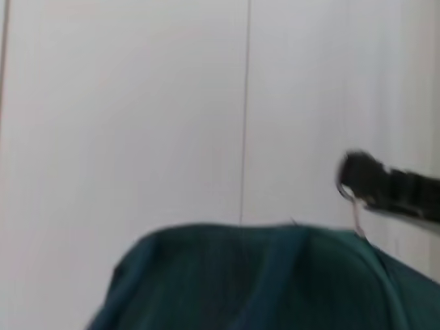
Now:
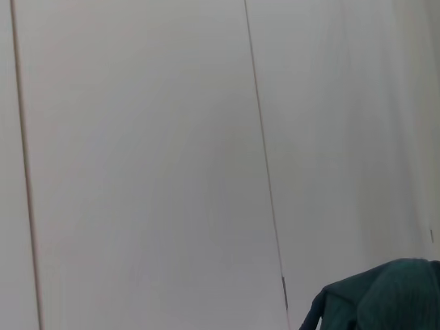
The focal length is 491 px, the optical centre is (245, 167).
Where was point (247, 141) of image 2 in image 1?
[229, 108]
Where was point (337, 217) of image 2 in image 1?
[305, 201]
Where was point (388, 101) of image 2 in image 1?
[378, 104]
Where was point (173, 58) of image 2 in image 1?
[169, 11]
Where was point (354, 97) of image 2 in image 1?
[345, 92]
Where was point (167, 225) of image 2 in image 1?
[134, 169]
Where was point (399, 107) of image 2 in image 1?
[388, 113]
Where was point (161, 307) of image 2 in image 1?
[113, 245]
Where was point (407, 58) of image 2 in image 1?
[405, 67]
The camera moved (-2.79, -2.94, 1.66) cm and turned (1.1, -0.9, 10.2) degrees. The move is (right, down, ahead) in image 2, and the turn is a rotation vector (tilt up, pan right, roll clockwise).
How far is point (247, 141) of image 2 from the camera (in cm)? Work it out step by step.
Same point in image 1: (229, 108)
Lens distortion: small
Without the rotation = (229, 108) rotated by (-1.1, 0.9, -10.2) degrees = (227, 121)
Parallax in x = 227 - 247 = -20 px
Pixels from centre = 227 - 245 = -18 px
Depth = (focal length * move right - pixels from centre * move ahead) / parallax = (491 * (-2.79) - (-18) * 1.66) / (-20) = (-1369.89 - (-29.88)) / (-20) = -1340.01 / (-20) = 67.0 cm
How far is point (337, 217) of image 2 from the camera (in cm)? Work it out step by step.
Same point in image 1: (305, 201)
Lens distortion: small
Without the rotation = (305, 201) rotated by (-1.1, 0.9, -10.2) degrees = (319, 199)
Parallax in x = 319 - 337 = -18 px
Pixels from centre = 319 - 245 = 74 px
Depth = (focal length * move right - pixels from centre * move ahead) / parallax = (491 * (-2.79) - 74 * 1.66) / (-18) = (-1369.89 - 122.84) / (-18) = -1492.73 / (-18) = 82.9 cm
